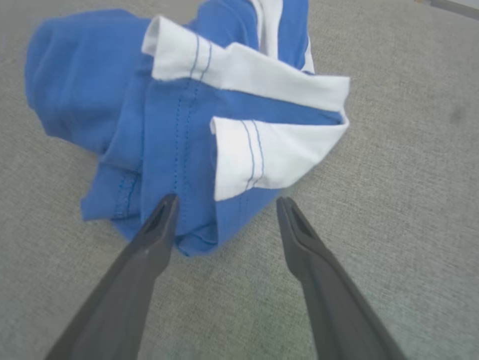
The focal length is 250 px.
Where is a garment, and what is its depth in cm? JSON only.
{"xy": [196, 104], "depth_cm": 9.9}
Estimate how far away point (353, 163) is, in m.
0.15
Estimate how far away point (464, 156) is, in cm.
15.2
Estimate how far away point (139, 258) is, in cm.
7.5
